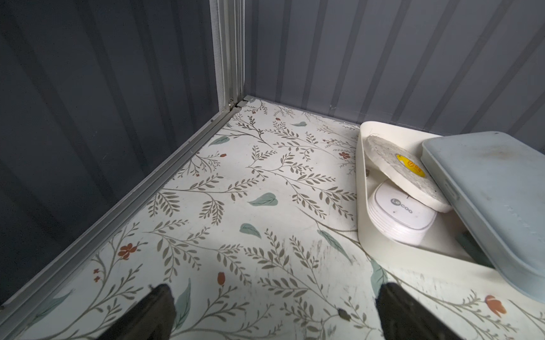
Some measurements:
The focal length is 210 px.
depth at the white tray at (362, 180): 0.224 meters
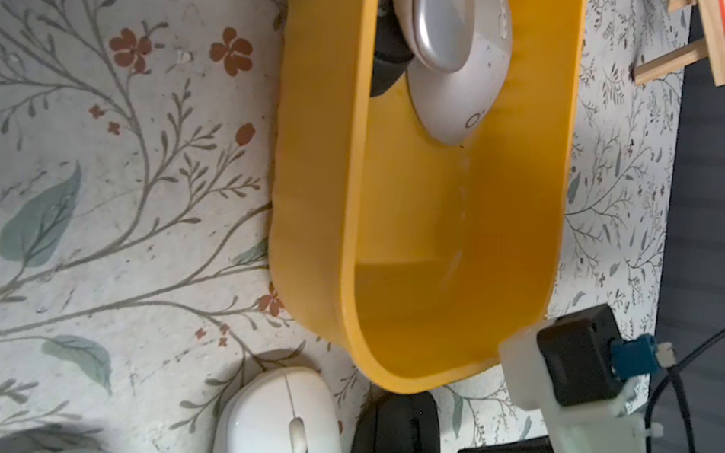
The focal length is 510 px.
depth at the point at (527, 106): 0.286 meters
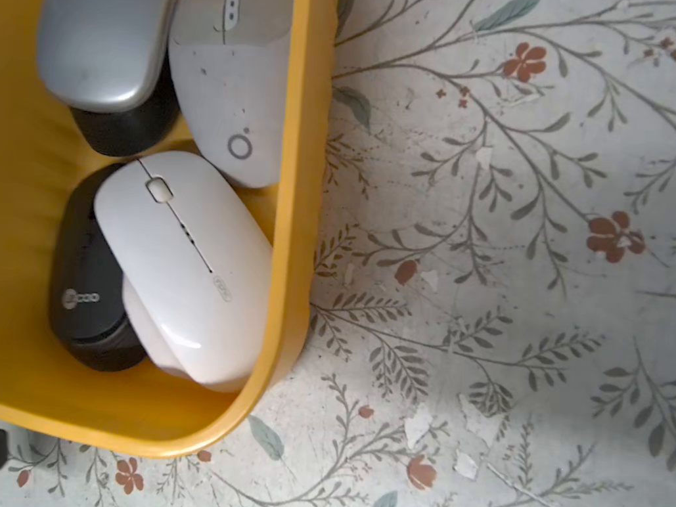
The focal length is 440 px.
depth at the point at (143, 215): 0.189 meters
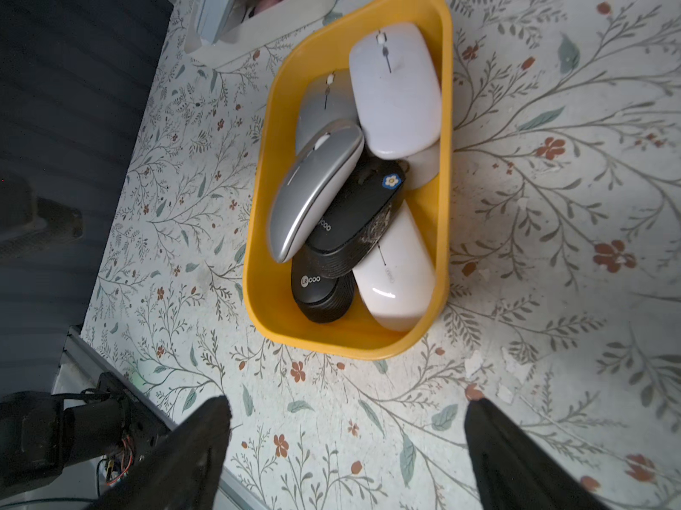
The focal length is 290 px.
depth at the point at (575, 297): 0.173 meters
